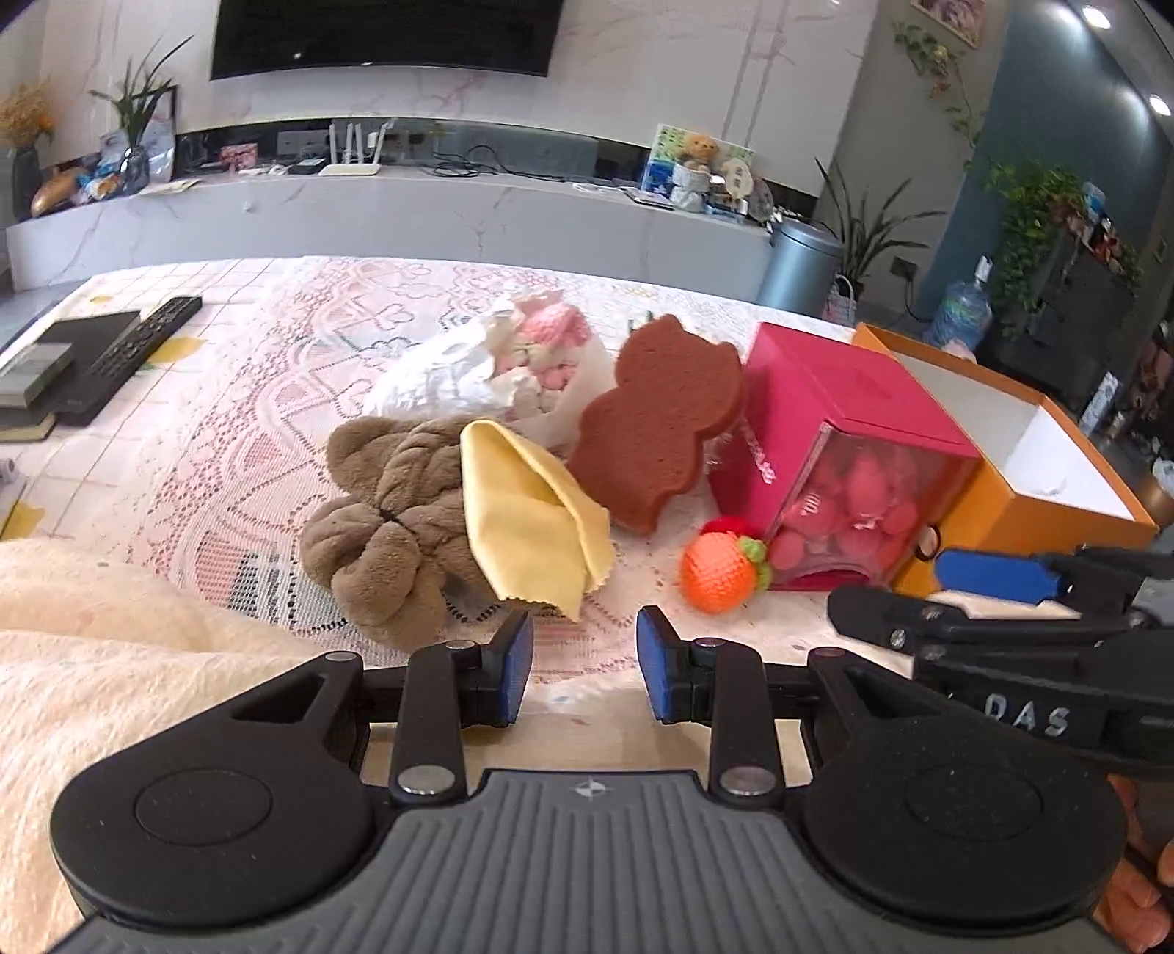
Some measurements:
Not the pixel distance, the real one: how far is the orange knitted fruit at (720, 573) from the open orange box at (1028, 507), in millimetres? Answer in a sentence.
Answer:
The vector from the orange knitted fruit at (720, 573) to the open orange box at (1028, 507) has a length of 201 mm.
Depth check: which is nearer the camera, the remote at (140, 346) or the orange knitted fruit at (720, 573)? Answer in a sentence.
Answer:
Of the remote at (140, 346) and the orange knitted fruit at (720, 573), the one in front from the camera's view is the orange knitted fruit.
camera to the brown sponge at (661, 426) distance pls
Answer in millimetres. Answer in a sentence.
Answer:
Along the camera's viewing axis, the brown sponge at (661, 426) is 314 mm out.
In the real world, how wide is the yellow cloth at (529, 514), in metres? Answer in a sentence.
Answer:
The yellow cloth at (529, 514) has a width of 0.080 m.
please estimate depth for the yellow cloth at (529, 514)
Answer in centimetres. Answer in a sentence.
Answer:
The distance between the lens and the yellow cloth at (529, 514) is 24.6 cm.
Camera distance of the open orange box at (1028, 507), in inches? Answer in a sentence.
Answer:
Measured from the camera, the open orange box at (1028, 507) is 10.0 in away.
